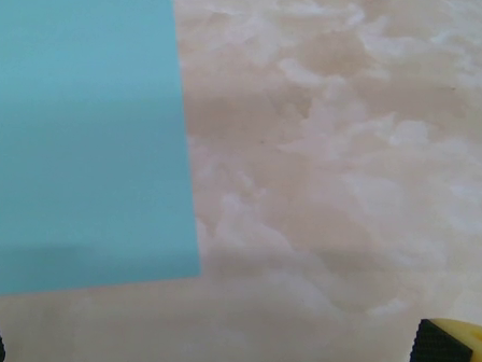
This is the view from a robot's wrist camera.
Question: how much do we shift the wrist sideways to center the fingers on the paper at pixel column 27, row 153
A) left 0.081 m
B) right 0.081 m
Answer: A

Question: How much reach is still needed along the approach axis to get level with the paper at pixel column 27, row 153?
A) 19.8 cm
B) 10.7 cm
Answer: B

